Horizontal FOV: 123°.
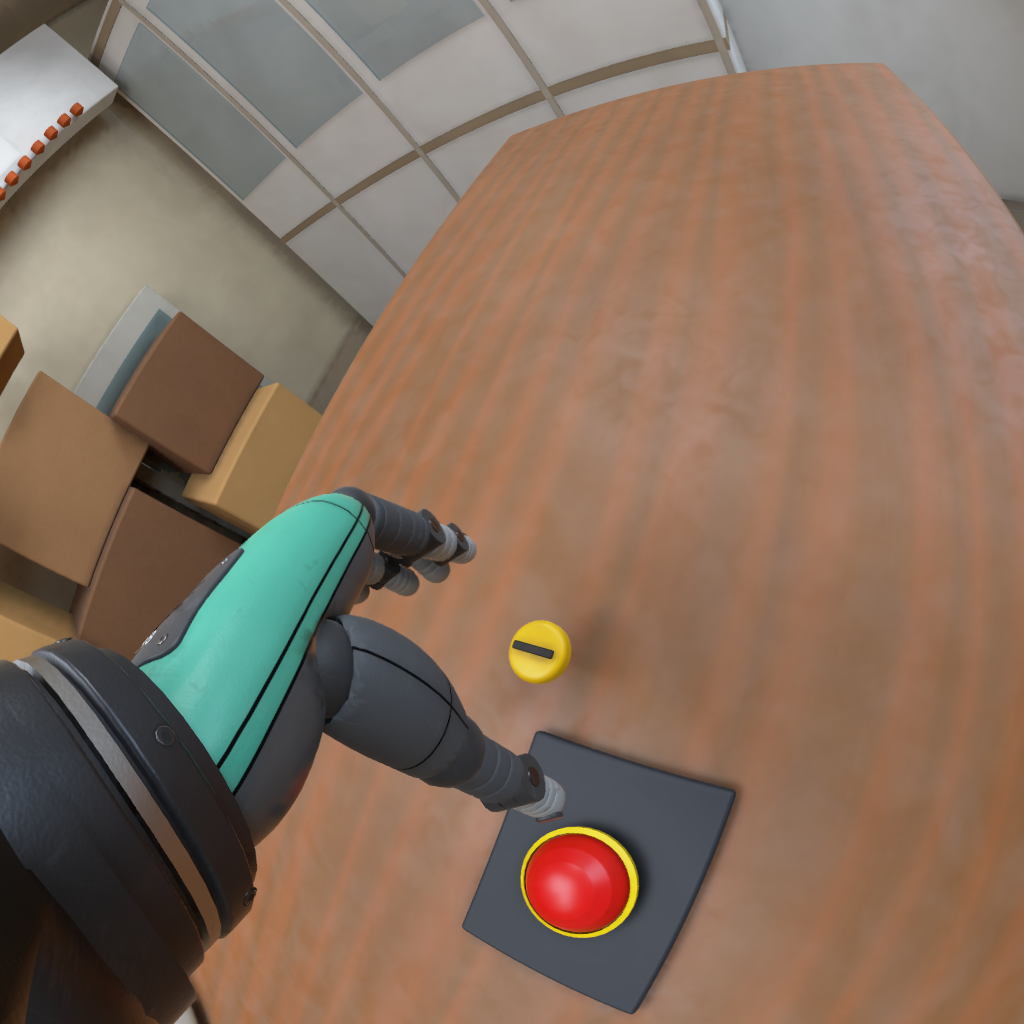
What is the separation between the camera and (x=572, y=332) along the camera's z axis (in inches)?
16.57

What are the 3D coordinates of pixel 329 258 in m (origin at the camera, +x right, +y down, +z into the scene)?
(-0.955, -1.327, 2.125)

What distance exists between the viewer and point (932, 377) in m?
0.224

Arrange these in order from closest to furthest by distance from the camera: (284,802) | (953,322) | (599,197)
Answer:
(284,802)
(953,322)
(599,197)

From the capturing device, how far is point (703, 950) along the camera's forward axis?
162 millimetres

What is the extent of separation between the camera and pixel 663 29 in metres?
0.763

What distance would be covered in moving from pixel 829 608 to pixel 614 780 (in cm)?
15.1

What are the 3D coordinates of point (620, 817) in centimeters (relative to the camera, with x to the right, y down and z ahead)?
(5.9, 16.5, 21.6)

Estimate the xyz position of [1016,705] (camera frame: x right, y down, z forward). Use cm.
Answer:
(26.1, 10.0, 13.0)

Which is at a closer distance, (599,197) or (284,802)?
(284,802)

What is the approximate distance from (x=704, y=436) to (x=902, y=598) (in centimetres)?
16.8

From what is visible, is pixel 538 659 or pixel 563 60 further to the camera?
pixel 563 60

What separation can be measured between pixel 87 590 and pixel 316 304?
199.3 centimetres

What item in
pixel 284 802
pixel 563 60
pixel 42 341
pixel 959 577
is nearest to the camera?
pixel 284 802

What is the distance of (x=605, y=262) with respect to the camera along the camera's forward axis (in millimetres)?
447

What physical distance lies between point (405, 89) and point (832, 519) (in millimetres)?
1801

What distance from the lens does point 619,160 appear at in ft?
1.808

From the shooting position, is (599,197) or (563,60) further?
(563,60)

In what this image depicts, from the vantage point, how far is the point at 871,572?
0.689ft

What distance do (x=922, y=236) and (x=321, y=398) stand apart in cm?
273.9

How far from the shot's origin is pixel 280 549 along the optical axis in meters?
0.098

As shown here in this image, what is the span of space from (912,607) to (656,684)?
15.4 cm

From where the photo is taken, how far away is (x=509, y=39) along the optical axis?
35.90 inches
